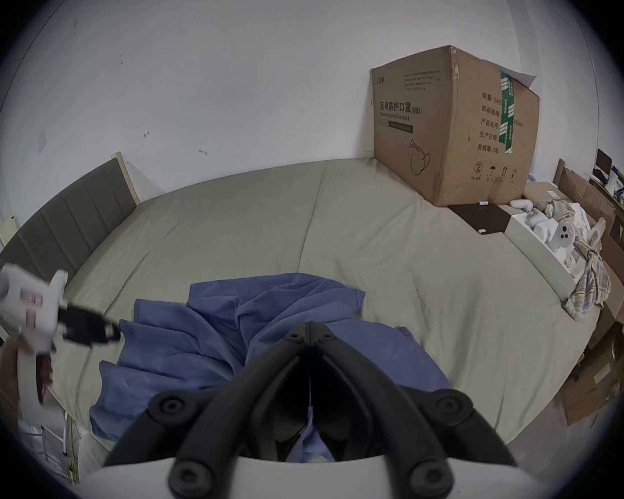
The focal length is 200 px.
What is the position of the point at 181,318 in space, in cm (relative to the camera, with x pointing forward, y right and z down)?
(28.7, -22.7, 12.3)

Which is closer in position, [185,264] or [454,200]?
[185,264]

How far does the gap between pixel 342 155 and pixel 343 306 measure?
94.1cm

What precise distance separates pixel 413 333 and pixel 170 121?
1300 mm

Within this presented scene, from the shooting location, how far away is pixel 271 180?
2.634 ft

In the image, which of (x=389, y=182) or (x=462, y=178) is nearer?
(x=462, y=178)

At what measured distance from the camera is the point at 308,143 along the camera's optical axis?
939 mm

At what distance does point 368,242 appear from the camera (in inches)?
16.88

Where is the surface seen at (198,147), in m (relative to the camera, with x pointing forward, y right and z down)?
(0.865, -0.608, -0.543)

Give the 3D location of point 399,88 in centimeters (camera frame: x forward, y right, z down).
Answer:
(55.1, 34.2, -61.3)

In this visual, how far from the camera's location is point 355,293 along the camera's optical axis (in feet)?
0.994

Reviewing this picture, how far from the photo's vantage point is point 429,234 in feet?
1.418

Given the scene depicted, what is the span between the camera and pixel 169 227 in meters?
0.589

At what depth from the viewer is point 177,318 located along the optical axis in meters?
0.287

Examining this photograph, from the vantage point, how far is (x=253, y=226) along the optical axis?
1.735 feet

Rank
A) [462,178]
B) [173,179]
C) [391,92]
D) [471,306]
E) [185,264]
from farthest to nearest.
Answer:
[173,179], [391,92], [462,178], [185,264], [471,306]

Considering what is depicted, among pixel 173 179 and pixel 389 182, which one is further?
pixel 173 179

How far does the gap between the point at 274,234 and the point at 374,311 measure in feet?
0.984

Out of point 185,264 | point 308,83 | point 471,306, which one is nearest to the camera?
point 471,306

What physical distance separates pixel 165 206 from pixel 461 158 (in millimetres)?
1193

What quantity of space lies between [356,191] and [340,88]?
0.614 meters

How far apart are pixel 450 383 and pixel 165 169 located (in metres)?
1.417

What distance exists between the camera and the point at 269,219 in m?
0.544
